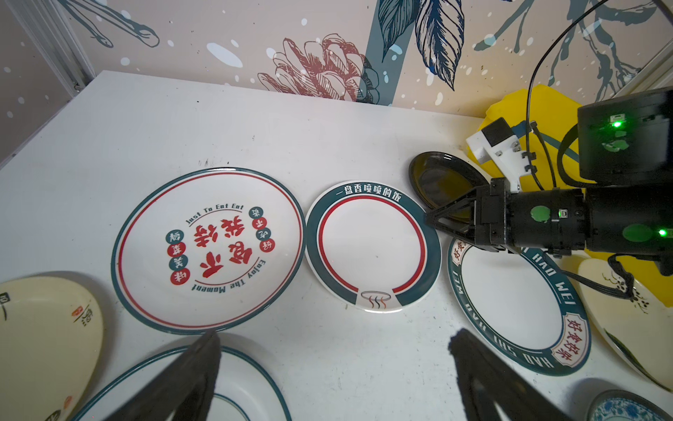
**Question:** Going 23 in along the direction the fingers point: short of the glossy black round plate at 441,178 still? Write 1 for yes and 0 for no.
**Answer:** 0

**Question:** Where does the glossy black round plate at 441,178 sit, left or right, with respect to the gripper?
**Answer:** I'd say right.

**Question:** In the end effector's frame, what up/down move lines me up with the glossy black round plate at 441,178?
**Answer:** Shift 2.4 in down.

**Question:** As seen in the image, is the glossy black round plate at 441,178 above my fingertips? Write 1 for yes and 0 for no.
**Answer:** 1.

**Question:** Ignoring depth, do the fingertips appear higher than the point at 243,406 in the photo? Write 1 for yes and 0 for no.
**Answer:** 1.

